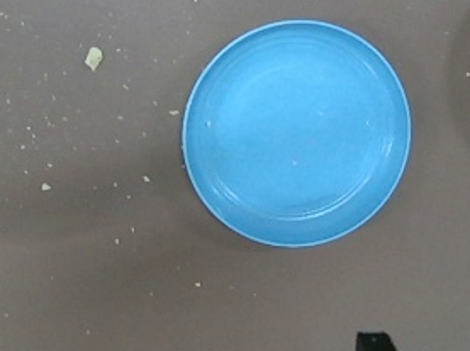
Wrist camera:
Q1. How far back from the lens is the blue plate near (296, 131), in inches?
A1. 23.1 inches

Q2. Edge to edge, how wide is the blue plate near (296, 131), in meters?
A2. 0.199 meters

